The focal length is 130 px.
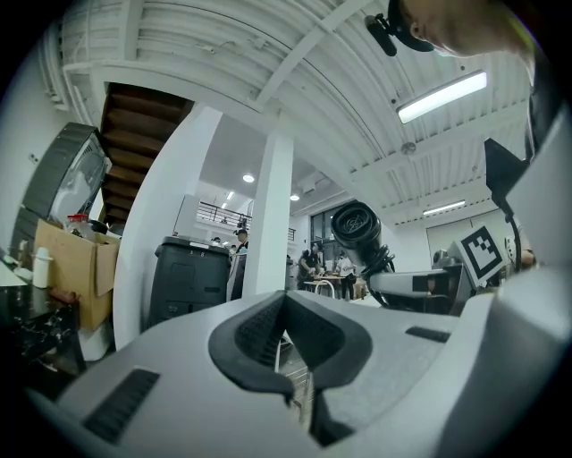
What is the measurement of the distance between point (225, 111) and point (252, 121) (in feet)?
0.98

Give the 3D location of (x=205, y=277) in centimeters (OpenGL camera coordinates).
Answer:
(-56.7, -36.2, -85.2)

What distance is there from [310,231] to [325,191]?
2.36m

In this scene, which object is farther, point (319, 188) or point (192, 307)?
point (319, 188)

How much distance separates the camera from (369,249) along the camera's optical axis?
173 mm

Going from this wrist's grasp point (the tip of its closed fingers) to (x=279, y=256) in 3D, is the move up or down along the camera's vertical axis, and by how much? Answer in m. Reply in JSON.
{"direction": "down", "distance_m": 0.142}

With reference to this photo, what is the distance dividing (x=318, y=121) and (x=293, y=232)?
22.204 ft

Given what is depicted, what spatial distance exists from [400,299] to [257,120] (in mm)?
1660

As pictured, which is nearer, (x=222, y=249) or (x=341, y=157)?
(x=222, y=249)

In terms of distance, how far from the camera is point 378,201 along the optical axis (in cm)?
299.0

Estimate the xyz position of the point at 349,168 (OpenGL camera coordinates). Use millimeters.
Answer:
(1132, 1015, -2095)

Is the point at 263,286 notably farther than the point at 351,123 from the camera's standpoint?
No

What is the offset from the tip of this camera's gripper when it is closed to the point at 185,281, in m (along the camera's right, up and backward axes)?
(-0.681, -0.316, -0.651)

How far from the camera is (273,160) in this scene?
1.03 meters

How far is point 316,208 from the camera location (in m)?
7.33

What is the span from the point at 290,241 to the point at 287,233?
6859mm

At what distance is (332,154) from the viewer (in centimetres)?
176.6

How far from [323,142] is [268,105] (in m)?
0.86

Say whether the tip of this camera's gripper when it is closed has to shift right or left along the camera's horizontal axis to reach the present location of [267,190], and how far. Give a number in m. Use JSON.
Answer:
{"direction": "left", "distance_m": 0.128}

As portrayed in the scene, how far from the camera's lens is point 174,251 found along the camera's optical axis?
2.479 feet

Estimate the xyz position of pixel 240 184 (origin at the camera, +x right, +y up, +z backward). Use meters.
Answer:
(-2.236, 2.183, -6.576)

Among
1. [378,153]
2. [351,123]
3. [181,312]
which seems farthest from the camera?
[378,153]

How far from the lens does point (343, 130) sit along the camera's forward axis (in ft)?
4.70

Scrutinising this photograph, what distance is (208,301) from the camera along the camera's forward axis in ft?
2.71

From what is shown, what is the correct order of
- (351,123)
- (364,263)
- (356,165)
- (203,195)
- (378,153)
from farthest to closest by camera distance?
1. (203,195)
2. (356,165)
3. (378,153)
4. (351,123)
5. (364,263)

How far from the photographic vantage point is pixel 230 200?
6.72m

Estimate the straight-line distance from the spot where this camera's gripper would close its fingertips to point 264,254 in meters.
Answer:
0.74
